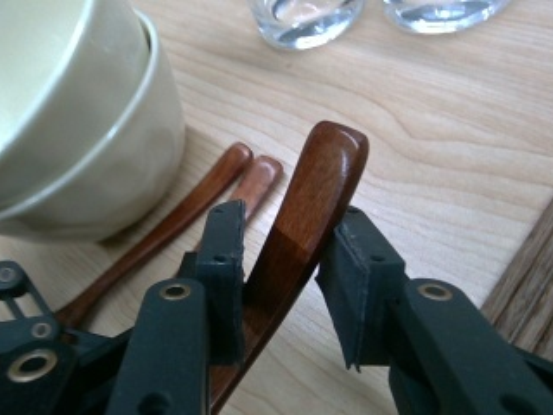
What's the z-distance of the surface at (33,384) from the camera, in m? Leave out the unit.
0.051
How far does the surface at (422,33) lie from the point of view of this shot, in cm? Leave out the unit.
19.6
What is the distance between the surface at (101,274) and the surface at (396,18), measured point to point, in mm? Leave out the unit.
201
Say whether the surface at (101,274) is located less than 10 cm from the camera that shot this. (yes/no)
No
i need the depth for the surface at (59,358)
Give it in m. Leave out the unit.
0.056
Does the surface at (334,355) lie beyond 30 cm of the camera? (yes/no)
No
